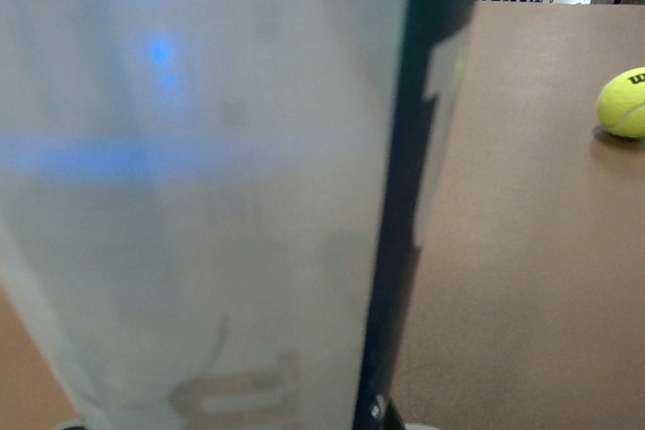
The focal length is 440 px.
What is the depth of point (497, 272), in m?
0.32
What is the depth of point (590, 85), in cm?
56.6
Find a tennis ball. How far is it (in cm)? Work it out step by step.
Location: (620, 103)
Edges: (621, 74), (621, 135)
Span in the image = 135 − 74 = 61 px
True span ≈ 6.0 cm
Distance = focal length × true span ÷ span in the image = 440 × 6.0 ÷ 61 = 43.3 cm
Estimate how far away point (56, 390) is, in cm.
27.5
